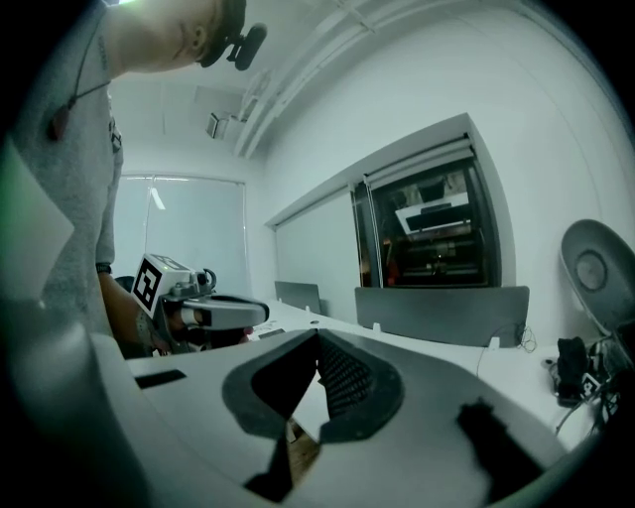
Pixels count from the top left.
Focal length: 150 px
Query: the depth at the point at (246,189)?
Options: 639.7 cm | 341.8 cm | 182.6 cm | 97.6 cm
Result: 182.6 cm
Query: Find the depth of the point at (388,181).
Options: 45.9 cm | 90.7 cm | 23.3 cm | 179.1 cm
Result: 90.7 cm
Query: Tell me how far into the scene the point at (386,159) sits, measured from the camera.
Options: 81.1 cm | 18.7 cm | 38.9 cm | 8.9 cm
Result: 81.1 cm
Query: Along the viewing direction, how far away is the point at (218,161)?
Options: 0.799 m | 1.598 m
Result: 1.598 m
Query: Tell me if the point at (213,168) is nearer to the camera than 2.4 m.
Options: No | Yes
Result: Yes
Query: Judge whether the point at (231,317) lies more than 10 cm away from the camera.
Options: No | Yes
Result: Yes
